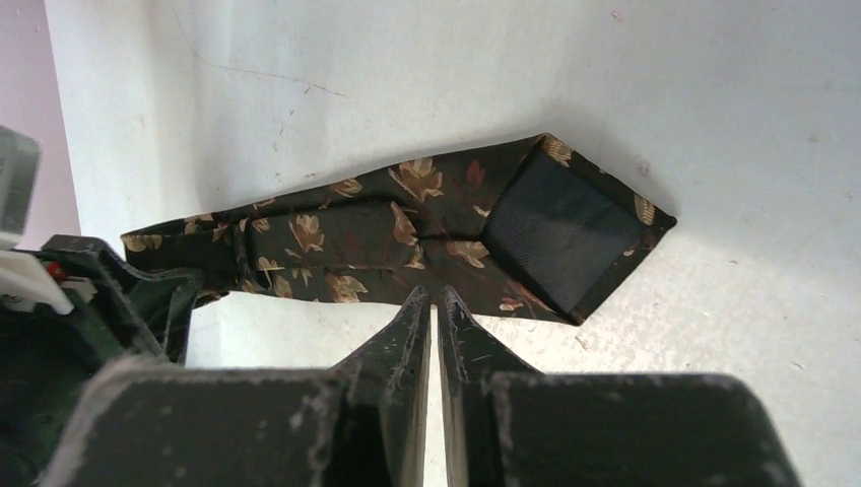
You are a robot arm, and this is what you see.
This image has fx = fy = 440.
(1) How far should the end effector advance along its axis to be level with the fabric at <504, 220>, in centimeters?
Solution: about 4.3 cm
(2) Is the fabric at <504, 220> left or right of the gripper, and by how much, in centimeters?
Solution: right: 3.0 cm
